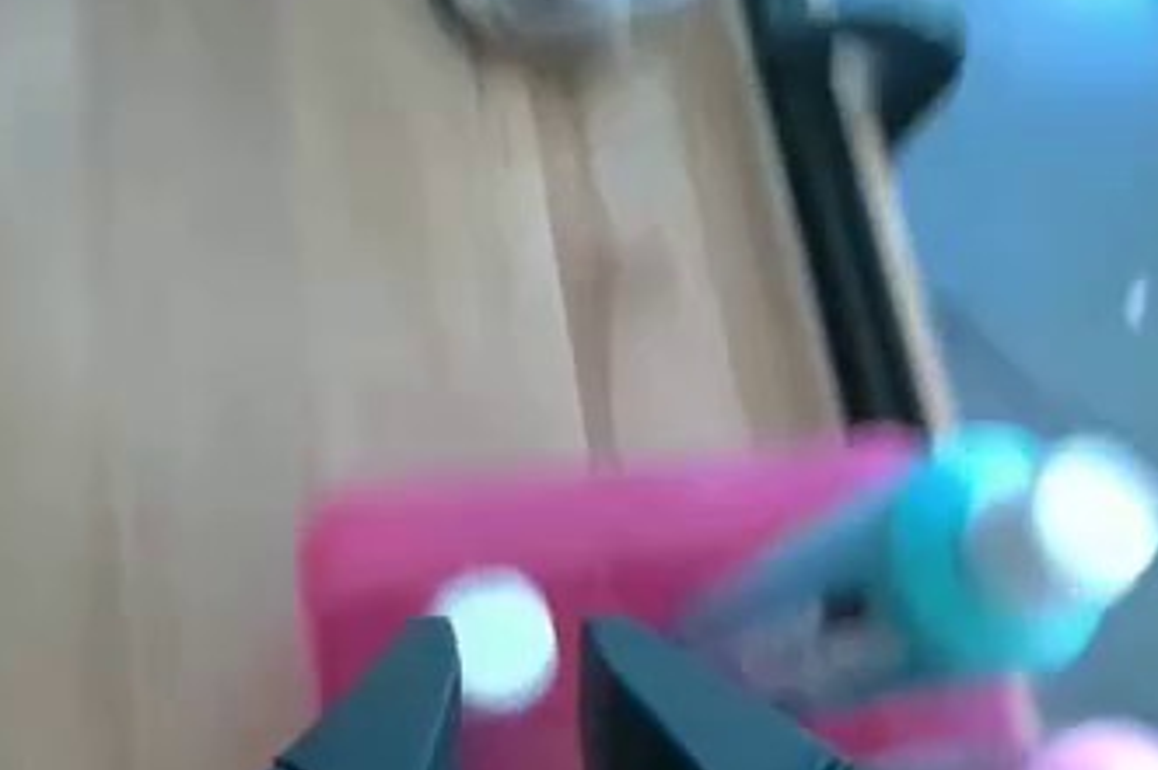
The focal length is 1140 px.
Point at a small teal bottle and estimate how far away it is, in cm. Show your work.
Pixel: (953, 582)
Edge pixels: (879, 493), (992, 674)
Size in pixels = sqrt((992 - 879)**2 + (674 - 493)**2) = 213 px
True size ~ 4.3 cm
Distance from the camera = focal length * true size / size in pixels = 1140 * 4.3 / 213 = 23.0 cm
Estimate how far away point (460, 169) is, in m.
0.402
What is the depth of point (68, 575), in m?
0.331
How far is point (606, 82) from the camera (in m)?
0.427
